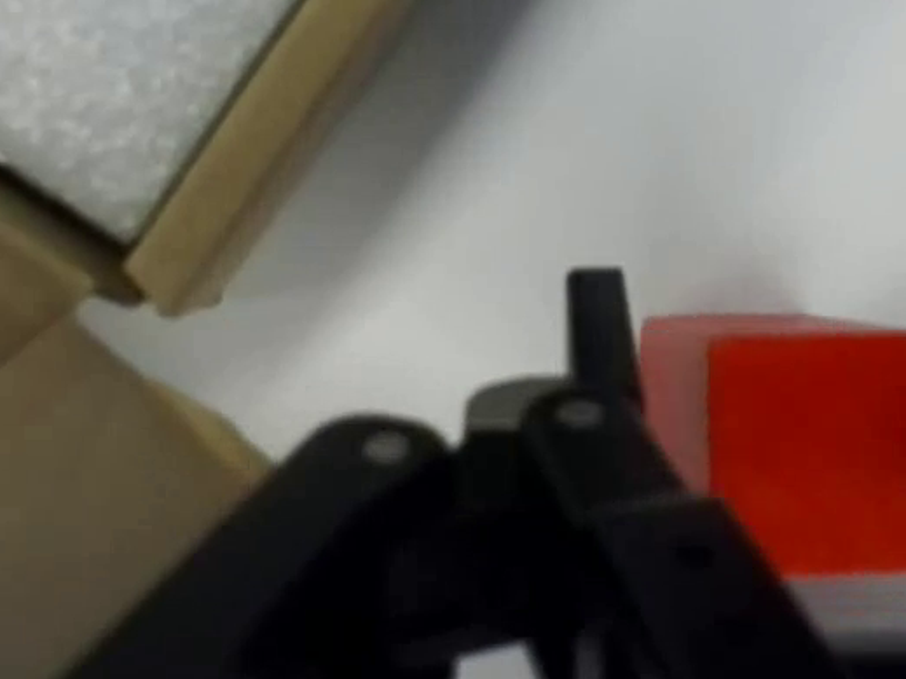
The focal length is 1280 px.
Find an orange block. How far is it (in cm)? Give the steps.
Location: (828, 459)
Opposite edges: (824, 334), (829, 575)
Apparent size = sqrt((829 - 824)**2 + (575 - 334)**2) = 241 px
Physical size ~ 2.9 cm
Depth = focal length * physical size / apparent size = 1280 * 2.9 / 241 = 15.4 cm
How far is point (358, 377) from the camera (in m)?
0.210
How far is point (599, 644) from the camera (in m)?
0.101
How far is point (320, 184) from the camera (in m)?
0.211
